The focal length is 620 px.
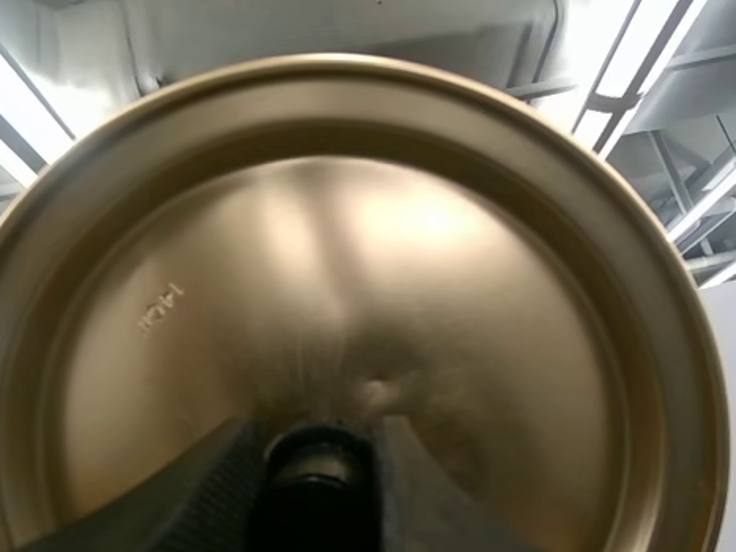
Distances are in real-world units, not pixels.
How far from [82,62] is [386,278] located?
2.079 meters

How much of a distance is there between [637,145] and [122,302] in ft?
14.090

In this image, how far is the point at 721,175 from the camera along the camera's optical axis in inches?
136.21

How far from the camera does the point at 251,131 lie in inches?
5.64

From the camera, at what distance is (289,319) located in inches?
5.66

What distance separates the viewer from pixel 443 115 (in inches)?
5.56

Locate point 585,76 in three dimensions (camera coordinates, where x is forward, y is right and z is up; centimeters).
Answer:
(216.6, 77.3, 71.0)

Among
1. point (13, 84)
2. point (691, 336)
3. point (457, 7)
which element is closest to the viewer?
point (691, 336)

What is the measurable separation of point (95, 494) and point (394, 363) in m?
0.078

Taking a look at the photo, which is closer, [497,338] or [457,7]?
[497,338]

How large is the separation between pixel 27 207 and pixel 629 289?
0.138 meters

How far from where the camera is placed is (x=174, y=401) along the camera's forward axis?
0.147m

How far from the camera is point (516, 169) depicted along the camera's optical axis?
5.54 inches

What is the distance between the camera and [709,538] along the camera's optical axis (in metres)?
0.136

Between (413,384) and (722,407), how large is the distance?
7.1 centimetres

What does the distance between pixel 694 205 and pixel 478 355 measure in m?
4.255

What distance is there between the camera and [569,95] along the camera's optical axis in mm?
2205

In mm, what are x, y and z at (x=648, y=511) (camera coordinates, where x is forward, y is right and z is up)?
(139, 65, -55)

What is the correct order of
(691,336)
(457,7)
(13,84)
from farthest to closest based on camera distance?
(457,7)
(13,84)
(691,336)

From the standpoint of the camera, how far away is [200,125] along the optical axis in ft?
0.464

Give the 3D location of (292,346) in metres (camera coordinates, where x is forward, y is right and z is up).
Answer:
(0.144, -0.018, -0.016)

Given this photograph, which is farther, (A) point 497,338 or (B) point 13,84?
(B) point 13,84
